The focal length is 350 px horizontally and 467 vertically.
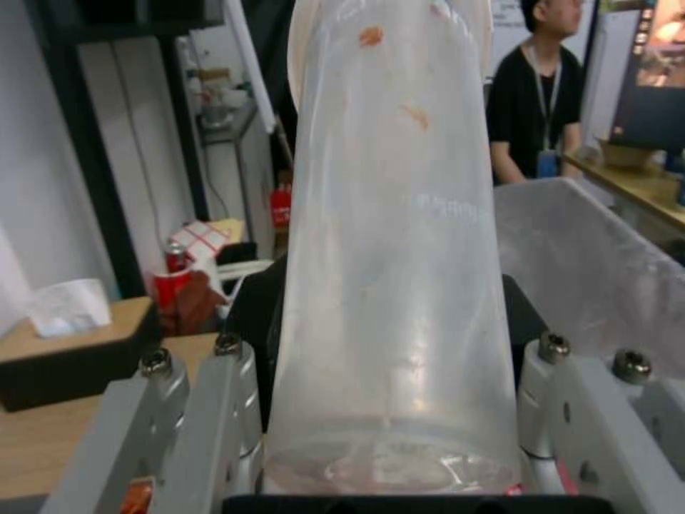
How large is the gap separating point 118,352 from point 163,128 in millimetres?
731

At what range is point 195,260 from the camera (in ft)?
3.546

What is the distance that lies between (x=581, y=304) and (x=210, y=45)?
243.9 centimetres

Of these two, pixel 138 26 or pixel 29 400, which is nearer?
pixel 29 400

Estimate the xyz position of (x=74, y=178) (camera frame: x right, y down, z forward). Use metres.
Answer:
(-0.577, -0.127, 0.740)

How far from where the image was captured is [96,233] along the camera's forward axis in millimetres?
804

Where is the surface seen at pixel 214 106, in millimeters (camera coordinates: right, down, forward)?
(-598, -527, 1611)

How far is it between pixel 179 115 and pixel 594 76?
2.688m

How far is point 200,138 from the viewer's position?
154.8 centimetres

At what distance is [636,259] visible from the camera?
266mm

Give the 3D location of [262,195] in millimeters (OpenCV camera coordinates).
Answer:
(-493, -288, 2138)

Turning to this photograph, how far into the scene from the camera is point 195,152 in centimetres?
120.1

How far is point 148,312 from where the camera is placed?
0.618 meters

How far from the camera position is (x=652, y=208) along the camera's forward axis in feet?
3.245

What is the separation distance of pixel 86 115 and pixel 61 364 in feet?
1.115

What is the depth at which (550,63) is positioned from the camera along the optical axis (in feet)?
5.361

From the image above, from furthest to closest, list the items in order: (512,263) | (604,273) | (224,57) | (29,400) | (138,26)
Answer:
(224,57) > (138,26) > (29,400) > (512,263) > (604,273)

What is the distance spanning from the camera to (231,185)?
5.392 feet

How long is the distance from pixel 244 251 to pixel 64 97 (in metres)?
0.613

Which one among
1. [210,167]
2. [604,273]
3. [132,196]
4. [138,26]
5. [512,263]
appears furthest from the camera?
[210,167]

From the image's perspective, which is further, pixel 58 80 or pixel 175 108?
pixel 175 108

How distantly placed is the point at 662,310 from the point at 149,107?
46.95 inches

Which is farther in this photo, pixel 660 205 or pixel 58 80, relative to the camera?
pixel 660 205
